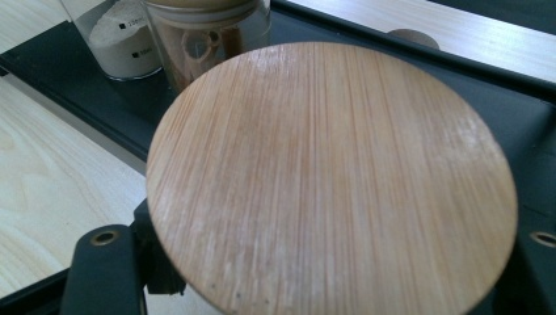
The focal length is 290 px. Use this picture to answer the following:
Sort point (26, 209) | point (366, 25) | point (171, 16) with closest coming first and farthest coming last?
point (171, 16) → point (26, 209) → point (366, 25)

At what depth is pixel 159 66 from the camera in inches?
8.51

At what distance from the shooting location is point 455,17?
28.6 centimetres

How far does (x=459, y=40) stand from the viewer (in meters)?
0.265

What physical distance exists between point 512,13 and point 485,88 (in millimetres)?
714

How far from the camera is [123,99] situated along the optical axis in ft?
0.666

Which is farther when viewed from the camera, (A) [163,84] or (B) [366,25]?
(B) [366,25]

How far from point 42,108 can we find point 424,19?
348 mm

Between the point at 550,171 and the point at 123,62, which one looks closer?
the point at 550,171

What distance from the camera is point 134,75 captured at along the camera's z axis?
0.209m

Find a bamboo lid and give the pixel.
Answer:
(332,177)

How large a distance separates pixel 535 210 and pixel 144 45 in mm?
260

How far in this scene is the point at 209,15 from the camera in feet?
0.404

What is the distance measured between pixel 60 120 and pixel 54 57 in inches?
2.52

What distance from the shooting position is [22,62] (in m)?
0.226

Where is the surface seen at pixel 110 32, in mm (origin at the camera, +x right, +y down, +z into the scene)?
(-107, -80, 181)

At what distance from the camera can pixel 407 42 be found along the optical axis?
0.785 feet

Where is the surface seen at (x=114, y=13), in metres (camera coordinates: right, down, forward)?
(-0.100, -0.088, 0.174)
